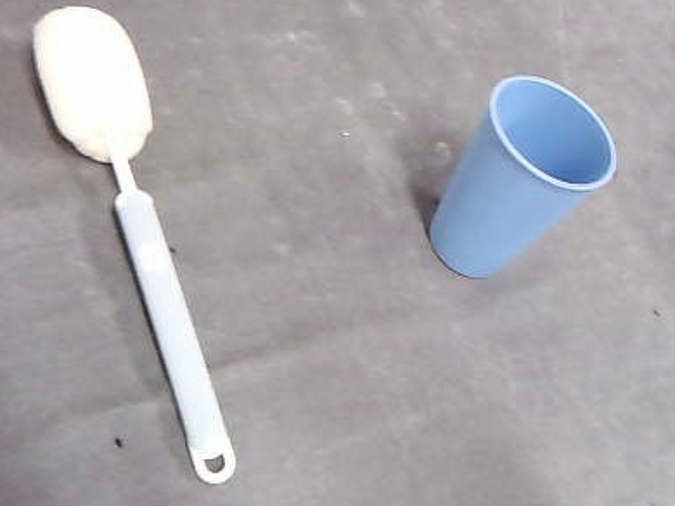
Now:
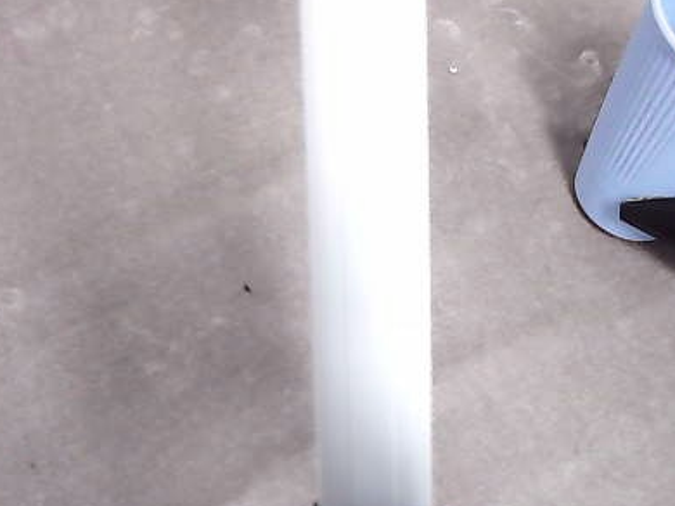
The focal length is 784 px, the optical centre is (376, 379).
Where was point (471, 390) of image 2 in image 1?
[341, 352]
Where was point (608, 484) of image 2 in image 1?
[437, 433]
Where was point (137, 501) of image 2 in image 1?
[66, 388]
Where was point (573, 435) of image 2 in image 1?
[415, 396]
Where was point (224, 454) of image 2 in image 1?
[142, 365]
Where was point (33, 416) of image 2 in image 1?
out of view
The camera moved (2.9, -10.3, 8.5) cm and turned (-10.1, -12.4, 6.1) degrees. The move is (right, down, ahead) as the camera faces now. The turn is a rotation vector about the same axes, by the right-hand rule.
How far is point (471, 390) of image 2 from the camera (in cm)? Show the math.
In image 1: (341, 352)
Lens distortion: small
Corrected for the turn = (341, 352) rotated by (10.1, 12.4, -6.1) degrees = (503, 204)
Disparity in y = 204 - 390 = -186 px
Pixels from centre = 204 - 379 = -175 px
Depth = (focal length × move down - pixels from centre × move ahead) / disparity = (784 × (-10.3) - (-175) × 8.5) / (-186) = (-8075.2 - (-1487.5)) / (-186) = -6587.7 / (-186) = 35.4 cm
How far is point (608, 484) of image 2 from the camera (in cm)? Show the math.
In image 1: (437, 433)
Lens distortion: small
Corrected for the turn = (437, 433) rotated by (10.1, 12.4, -6.1) degrees = (612, 277)
Disparity in y = 277 - 484 = -207 px
Pixels from centre = 277 - 379 = -102 px
Depth = (focal length × move down - pixels from centre × move ahead) / disparity = (784 × (-10.3) - (-102) × 8.5) / (-207) = (-8075.2 - (-867)) / (-207) = -7208.2 / (-207) = 34.8 cm
